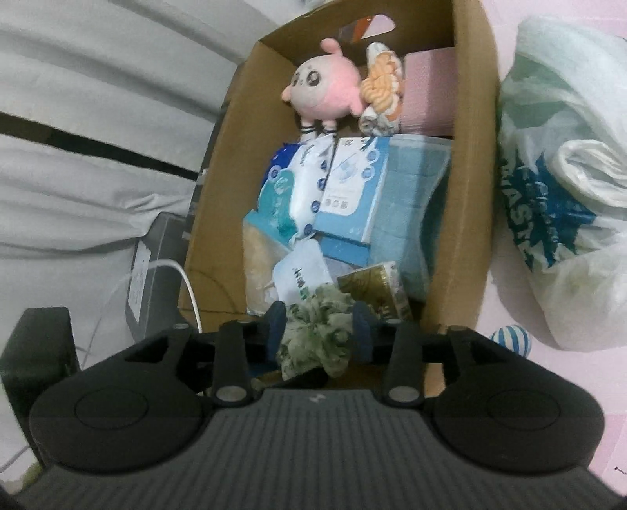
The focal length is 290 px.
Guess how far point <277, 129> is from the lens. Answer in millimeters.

377 millimeters

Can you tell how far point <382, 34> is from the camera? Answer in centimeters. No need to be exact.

28 centimeters

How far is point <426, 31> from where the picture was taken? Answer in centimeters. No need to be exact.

24 centimeters

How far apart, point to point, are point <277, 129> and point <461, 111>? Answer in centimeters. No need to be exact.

28 centimeters

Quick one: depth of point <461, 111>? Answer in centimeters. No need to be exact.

15 centimeters

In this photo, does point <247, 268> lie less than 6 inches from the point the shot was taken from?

No

